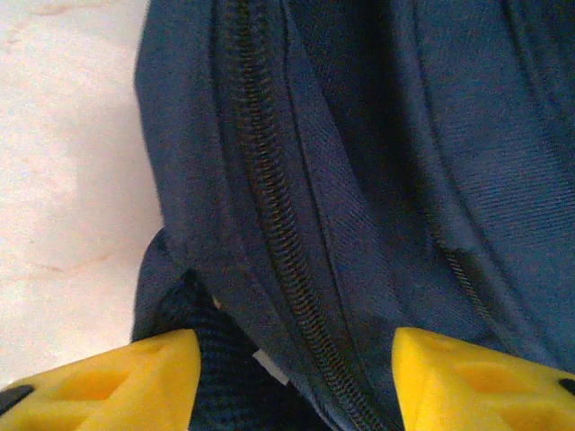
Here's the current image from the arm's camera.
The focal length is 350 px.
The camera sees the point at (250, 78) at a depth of 9.1 centimetres.
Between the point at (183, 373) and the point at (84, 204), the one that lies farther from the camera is the point at (84, 204).
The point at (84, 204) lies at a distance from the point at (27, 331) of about 4.3 centimetres.
